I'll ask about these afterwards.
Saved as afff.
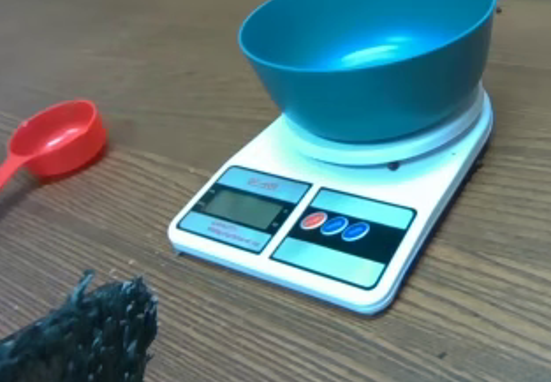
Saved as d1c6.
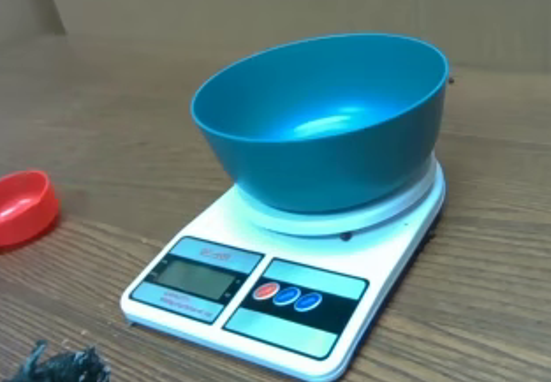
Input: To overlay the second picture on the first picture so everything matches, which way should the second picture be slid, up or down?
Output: up
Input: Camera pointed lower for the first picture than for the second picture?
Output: yes
